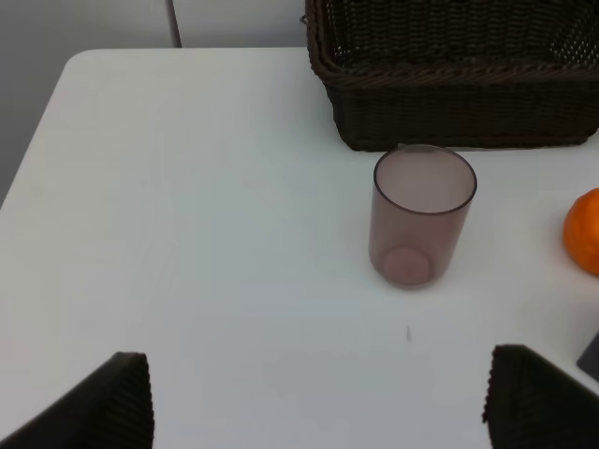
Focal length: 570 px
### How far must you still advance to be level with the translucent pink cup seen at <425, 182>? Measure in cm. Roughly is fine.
28 cm.

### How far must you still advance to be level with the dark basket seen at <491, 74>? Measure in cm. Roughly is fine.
36 cm.

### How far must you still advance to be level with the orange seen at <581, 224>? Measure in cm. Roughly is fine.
30 cm.

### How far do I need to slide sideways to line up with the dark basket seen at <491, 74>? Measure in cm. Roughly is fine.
Right: 15 cm.

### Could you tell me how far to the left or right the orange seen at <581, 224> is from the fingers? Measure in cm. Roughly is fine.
Right: 21 cm.

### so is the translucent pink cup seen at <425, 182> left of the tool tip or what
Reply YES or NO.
NO.

